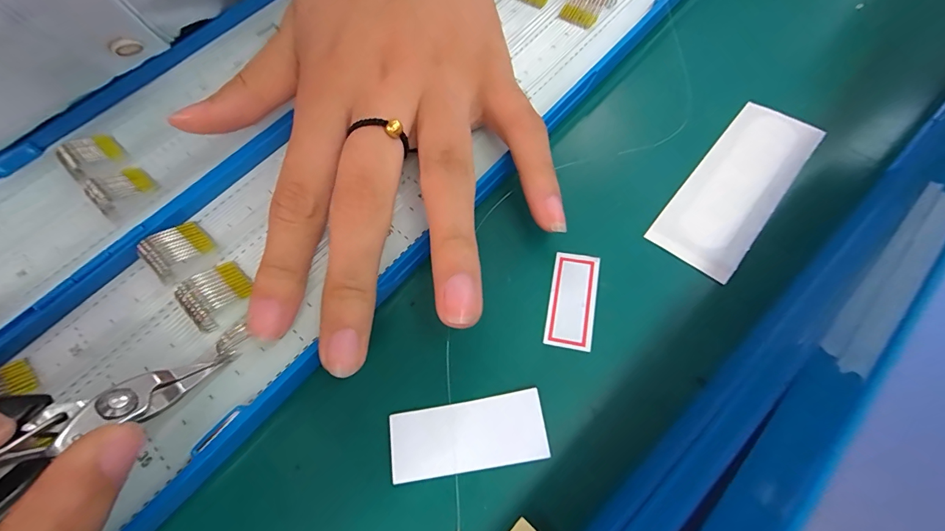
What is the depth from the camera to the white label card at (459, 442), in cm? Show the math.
Opposite edges: (390, 452), (545, 423)
Physical size across the view ~ 4.7 cm
Apparent size = sqrt((545 - 390)**2 + (452 - 423)**2) = 158 px
Focal length ~ 420 px
Depth = focal length * physical size / apparent size = 420 * 4.7 / 158 = 12.5 cm
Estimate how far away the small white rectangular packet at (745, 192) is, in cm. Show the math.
Opposite edges: (782, 113), (683, 261)
Physical size across the view ~ 6.7 cm
Apparent size = sqrt((782 - 683)**2 + (261 - 113)**2) = 178 px
Depth = focal length * physical size / apparent size = 420 * 6.7 / 178 = 15.8 cm
